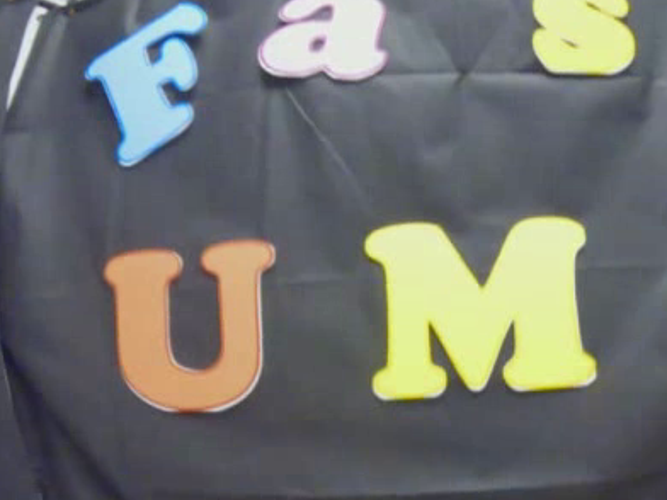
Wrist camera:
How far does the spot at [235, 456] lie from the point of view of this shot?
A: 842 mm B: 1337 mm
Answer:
A
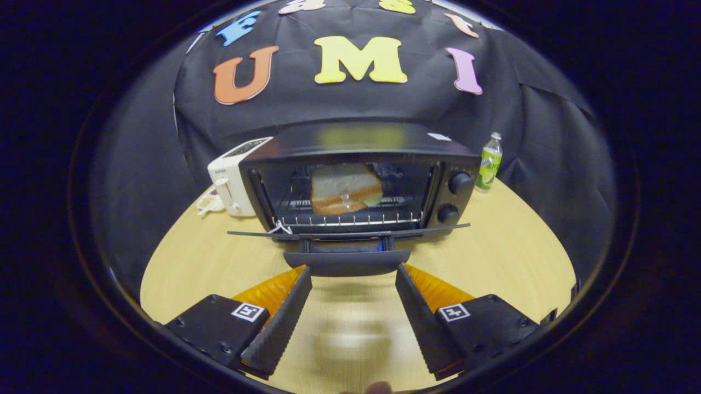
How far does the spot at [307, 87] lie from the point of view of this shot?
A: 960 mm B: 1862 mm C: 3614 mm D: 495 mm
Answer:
D
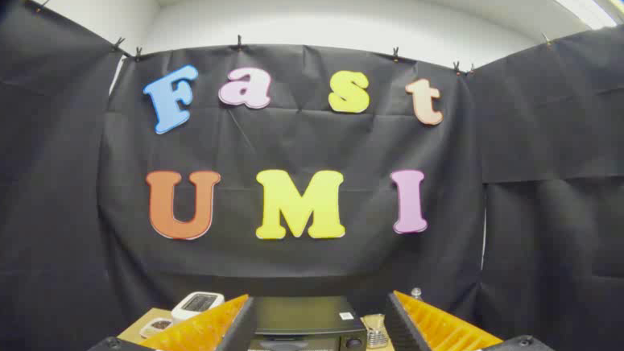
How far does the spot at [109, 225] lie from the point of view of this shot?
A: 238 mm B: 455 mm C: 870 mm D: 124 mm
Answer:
C
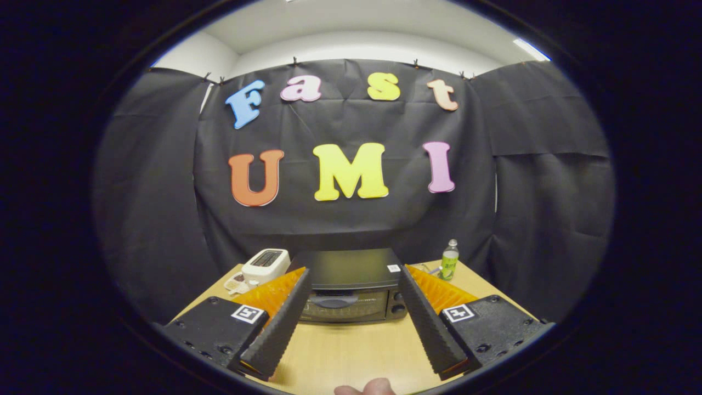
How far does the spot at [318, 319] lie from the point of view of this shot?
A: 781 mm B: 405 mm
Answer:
B
